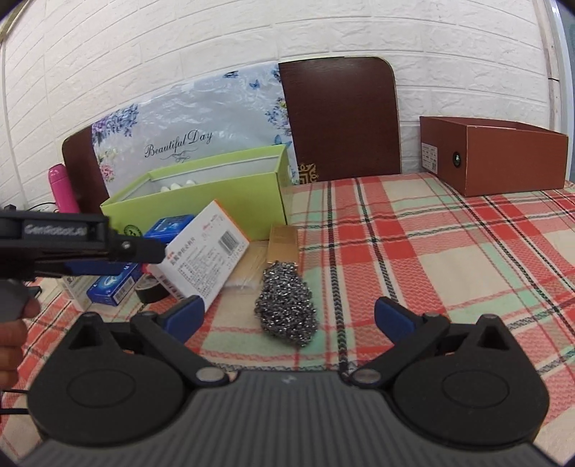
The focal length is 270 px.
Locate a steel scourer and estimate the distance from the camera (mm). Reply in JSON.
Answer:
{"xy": [286, 309], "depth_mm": 189}

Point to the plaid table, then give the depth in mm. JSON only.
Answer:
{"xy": [431, 252], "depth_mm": 264}

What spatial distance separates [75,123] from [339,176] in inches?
28.17

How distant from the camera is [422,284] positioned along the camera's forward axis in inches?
8.90

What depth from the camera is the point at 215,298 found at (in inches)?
10.09

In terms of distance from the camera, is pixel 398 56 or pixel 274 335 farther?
pixel 398 56

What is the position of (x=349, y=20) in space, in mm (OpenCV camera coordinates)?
(118, -415, 386)

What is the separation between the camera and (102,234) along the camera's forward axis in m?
0.117

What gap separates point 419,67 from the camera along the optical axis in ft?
1.355

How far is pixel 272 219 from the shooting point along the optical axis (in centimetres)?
32.9

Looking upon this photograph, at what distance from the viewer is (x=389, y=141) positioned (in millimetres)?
471

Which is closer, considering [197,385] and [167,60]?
[197,385]

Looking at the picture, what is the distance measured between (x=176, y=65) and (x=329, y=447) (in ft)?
2.046

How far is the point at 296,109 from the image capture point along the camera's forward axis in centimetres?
46.3

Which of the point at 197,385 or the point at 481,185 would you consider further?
the point at 481,185

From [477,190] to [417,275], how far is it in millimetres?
220

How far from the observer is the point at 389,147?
476mm

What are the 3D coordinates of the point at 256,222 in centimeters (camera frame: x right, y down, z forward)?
(-4.0, -1.4, 33.2)

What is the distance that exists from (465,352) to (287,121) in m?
0.487
